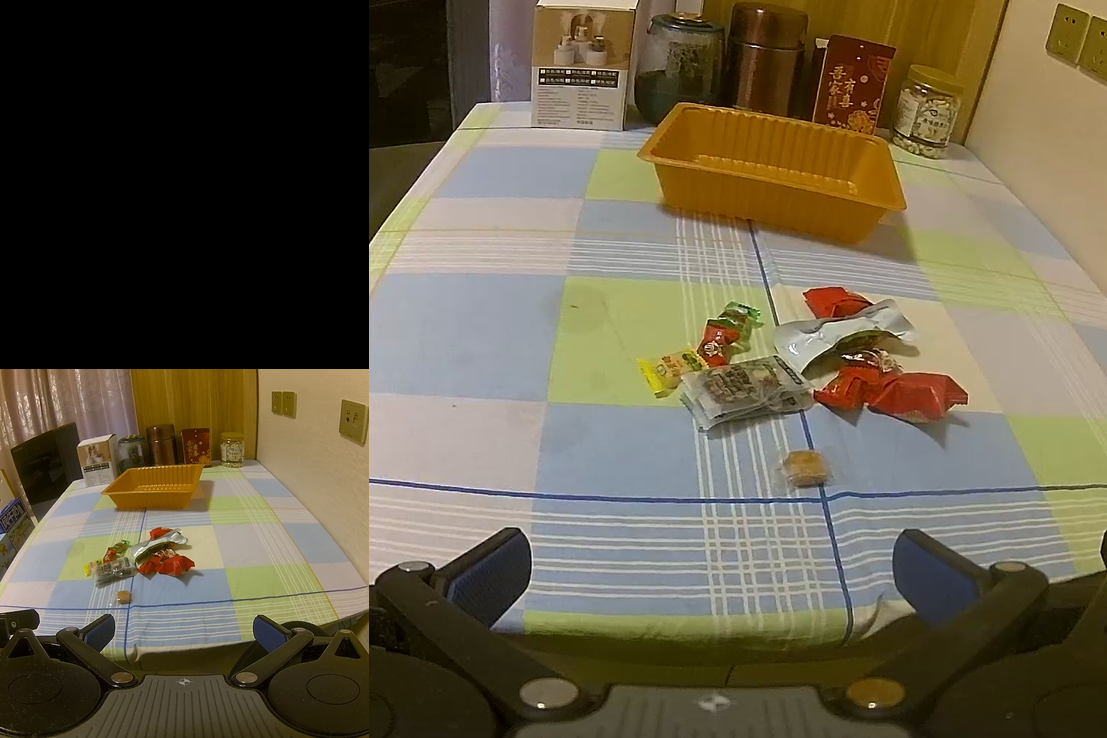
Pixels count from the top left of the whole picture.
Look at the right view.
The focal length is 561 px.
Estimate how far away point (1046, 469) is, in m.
0.378
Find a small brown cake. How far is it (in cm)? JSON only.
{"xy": [807, 467], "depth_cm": 34.8}
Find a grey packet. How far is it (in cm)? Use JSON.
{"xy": [747, 390], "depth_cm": 37.1}
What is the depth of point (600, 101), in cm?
68.1
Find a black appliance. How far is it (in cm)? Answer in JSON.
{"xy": [385, 61], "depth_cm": 72.1}
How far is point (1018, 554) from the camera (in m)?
0.323
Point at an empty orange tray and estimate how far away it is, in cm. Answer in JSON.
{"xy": [773, 180], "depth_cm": 51.0}
